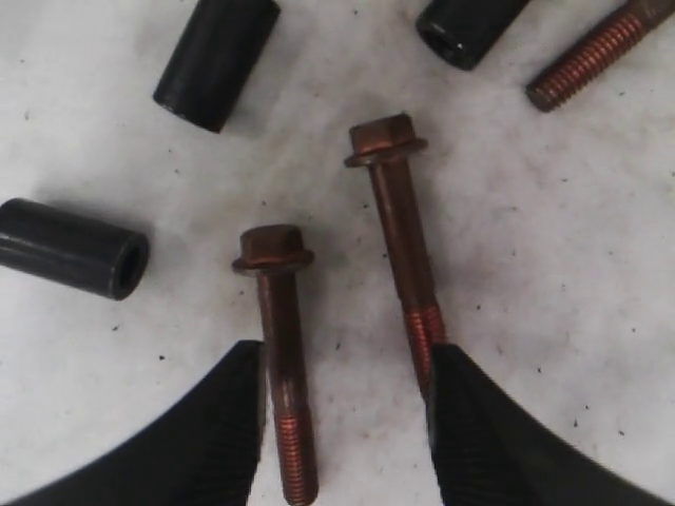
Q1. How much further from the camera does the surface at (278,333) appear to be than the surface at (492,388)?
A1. 39 millimeters.

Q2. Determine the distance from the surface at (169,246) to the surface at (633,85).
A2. 125 millimeters.

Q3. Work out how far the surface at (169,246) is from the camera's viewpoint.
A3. 142 millimeters.

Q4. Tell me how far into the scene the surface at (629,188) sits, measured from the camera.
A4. 132 millimeters.

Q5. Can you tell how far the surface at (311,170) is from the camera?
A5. 137 millimeters.

